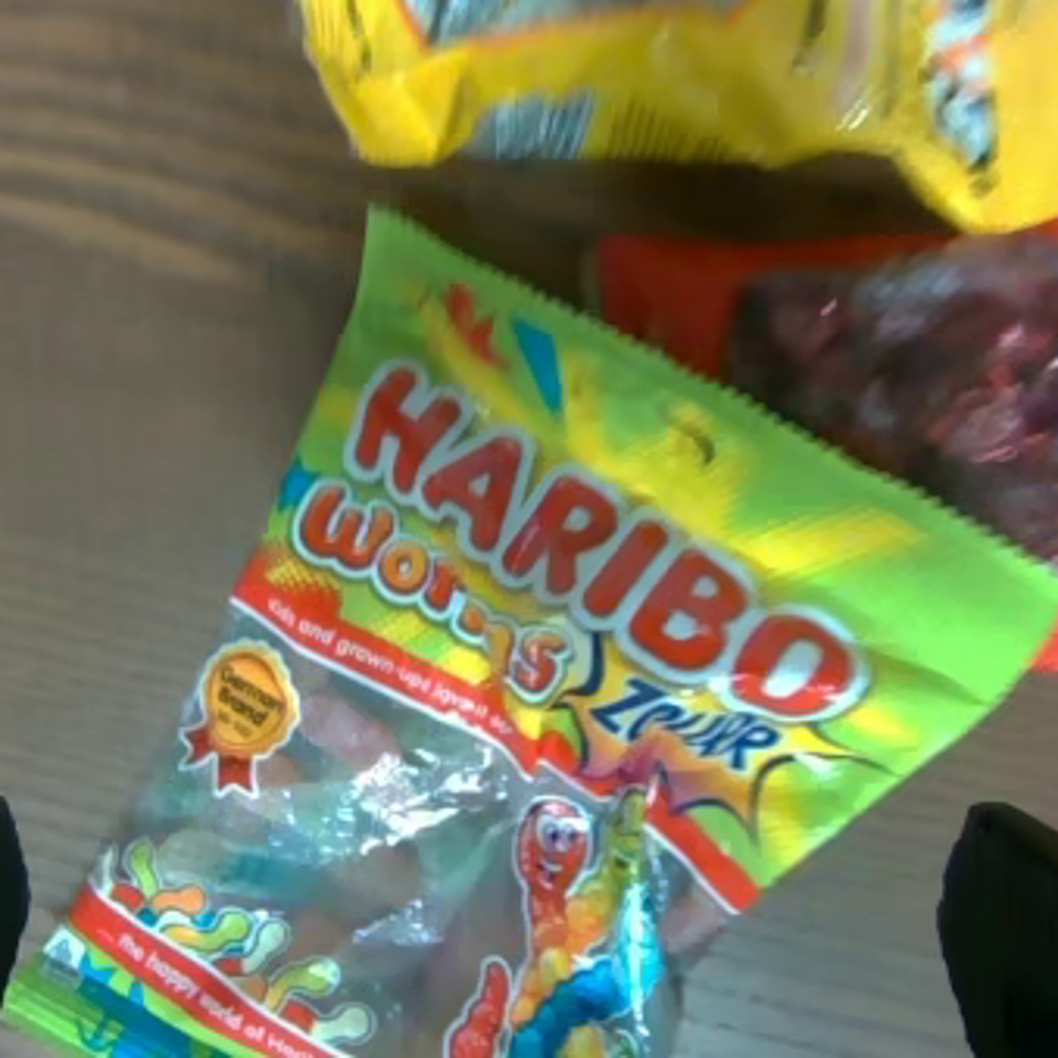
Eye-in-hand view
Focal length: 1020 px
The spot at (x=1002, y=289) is three centimetres above the table.
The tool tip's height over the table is thirteen centimetres.
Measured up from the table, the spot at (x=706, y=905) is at three centimetres.
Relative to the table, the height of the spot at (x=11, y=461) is zero centimetres.
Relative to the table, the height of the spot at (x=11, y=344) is zero centimetres.
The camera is twenty-two centimetres above the table.
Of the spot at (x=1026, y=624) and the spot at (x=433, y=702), the spot at (x=433, y=702) is lower.
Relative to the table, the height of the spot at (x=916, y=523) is five centimetres.
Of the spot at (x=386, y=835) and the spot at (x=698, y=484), the spot at (x=698, y=484) is higher.
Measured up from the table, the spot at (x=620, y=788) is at three centimetres.
